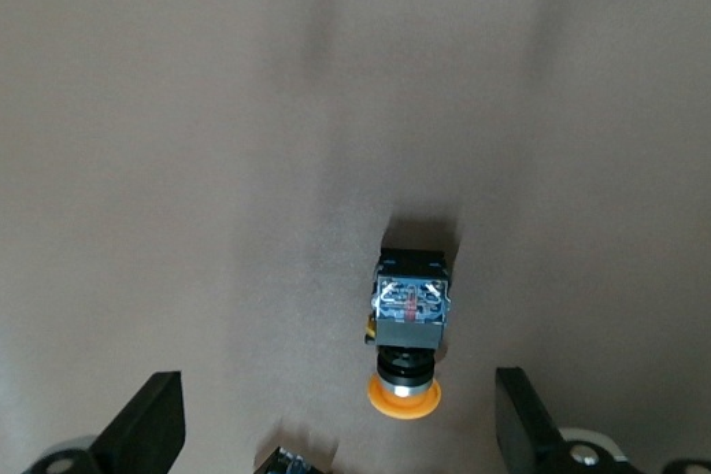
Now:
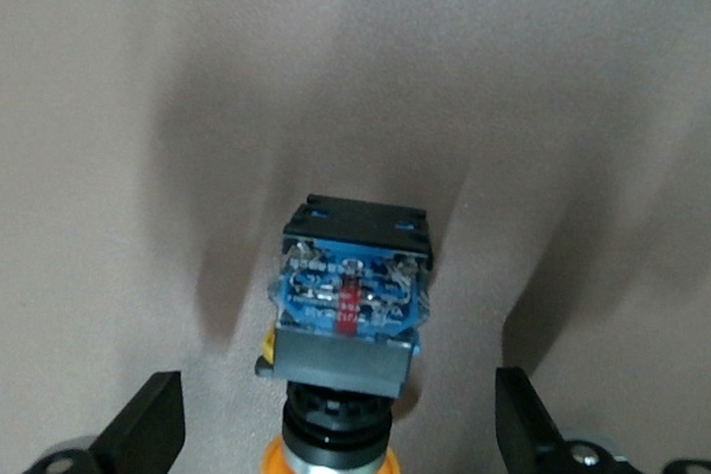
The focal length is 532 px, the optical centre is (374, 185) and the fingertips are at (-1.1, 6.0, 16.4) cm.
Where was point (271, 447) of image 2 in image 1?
[372, 377]
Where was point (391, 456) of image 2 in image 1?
[435, 381]
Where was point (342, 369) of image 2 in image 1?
[409, 337]
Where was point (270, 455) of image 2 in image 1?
[372, 382]
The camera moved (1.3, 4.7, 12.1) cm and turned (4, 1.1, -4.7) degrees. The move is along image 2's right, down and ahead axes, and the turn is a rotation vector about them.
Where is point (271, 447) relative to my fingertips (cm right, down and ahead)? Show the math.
In image 1: (372, 377)
Lens distortion: small
Without the rotation = (372, 377) rotated by (-4, -1.1, 4.7) degrees = (344, 419)
Parallax in x = 344 - 271 = 73 px
Pixels from centre = 344 - 374 = -30 px
Depth = (focal length * move right - pixels from centre * move ahead) / parallax = (532 * 1.3 - (-30) * 12.1) / 73 = (691.6 - (-363)) / 73 = 1054.6 / 73 = 14.4 cm
Right of the camera = (x - centre x) * depth / focal length = (271 - 374) * 14.4 / 532 = -2.8 cm
Down from the camera = (y - centre y) * depth / focal length = (447 - 185) * 14.4 / 532 = 7.1 cm
Offset = (right, down, depth) - fingertips = (-2.8, 7.1, 14.4) - (-1.1, 6.0, 16.4) = (-1.7, 1.1, -2.0) cm
Would the fingertips close on that exact spot? yes
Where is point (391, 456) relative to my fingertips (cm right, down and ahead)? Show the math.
In image 1: (435, 381)
Lens distortion: small
Without the rotation = (435, 381) rotated by (-4, -1.1, 4.7) degrees = (408, 428)
Parallax in y = 428 - 456 = -28 px
Pixels from centre = 428 - 185 = 243 px
Depth = (focal length * move down - pixels from centre * move ahead) / parallax = (532 * 4.7 - 243 * 12.1) / (-28) = (2500.4 - 2940.3) / (-28) = -439.9 / (-28) = 15.7 cm
Right of the camera = (x - centre x) * depth / focal length = (391 - 374) * 15.7 / 532 = 0.5 cm
Down from the camera = (y - centre y) * depth / focal length = (456 - 185) * 15.7 / 532 = 8.0 cm
Offset = (right, down, depth) - fingertips = (0.5, 8.0, 15.7) - (-1.1, 6.0, 16.4) = (1.6, 2.0, -0.7) cm
Would the fingertips close on that exact spot? no
